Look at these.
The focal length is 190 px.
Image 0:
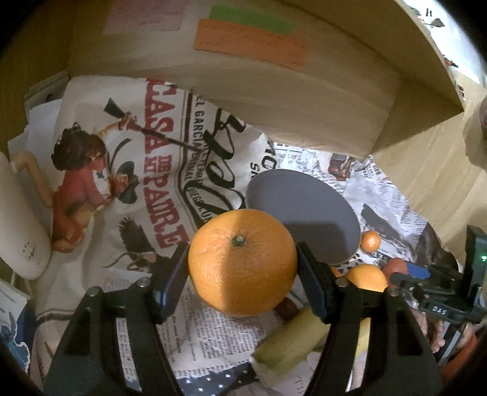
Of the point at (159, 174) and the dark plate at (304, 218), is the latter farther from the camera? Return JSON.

{"estimate": true}

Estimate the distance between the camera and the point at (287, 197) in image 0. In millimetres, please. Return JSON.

{"estimate_mm": 296}

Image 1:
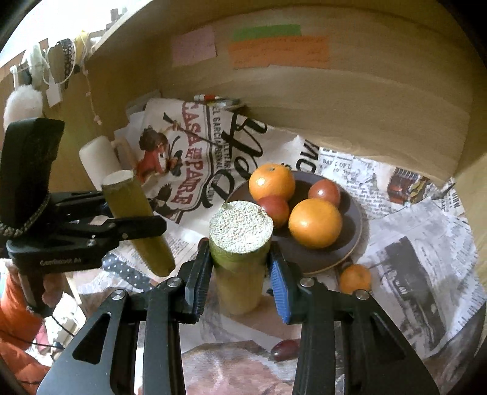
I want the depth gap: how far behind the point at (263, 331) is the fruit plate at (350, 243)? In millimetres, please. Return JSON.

{"estimate_mm": 44}

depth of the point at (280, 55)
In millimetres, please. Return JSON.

{"estimate_mm": 269}

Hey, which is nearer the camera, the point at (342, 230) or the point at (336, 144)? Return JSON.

{"estimate": "point at (342, 230)"}

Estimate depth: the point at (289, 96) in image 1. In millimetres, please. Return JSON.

{"estimate_mm": 321}

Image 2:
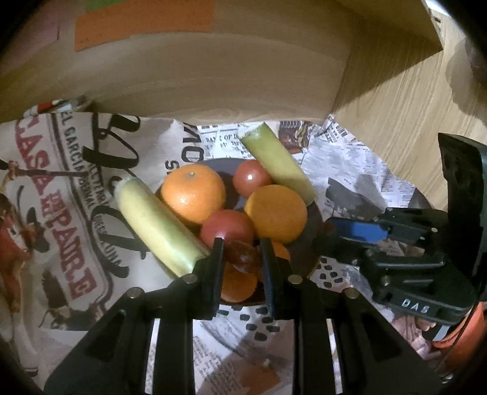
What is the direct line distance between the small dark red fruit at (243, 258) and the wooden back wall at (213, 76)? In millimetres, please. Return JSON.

{"estimate_mm": 273}

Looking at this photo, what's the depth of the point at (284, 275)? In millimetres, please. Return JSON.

{"estimate_mm": 83}

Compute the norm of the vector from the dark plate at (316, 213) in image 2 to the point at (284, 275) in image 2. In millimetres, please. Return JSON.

{"estimate_mm": 146}

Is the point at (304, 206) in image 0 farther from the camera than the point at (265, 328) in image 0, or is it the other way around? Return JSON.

{"estimate": "point at (304, 206) in image 0"}

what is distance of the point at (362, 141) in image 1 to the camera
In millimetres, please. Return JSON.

{"estimate_mm": 295}

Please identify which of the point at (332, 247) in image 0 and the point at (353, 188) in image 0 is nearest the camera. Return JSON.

{"estimate": "point at (332, 247) in image 0"}

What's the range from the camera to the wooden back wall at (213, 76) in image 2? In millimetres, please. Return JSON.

{"estimate_mm": 251}

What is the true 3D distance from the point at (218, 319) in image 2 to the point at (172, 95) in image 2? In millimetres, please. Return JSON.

{"estimate_mm": 299}

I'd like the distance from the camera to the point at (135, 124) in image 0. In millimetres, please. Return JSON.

{"estimate_mm": 190}

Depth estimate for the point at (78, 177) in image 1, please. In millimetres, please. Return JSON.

{"estimate_mm": 337}

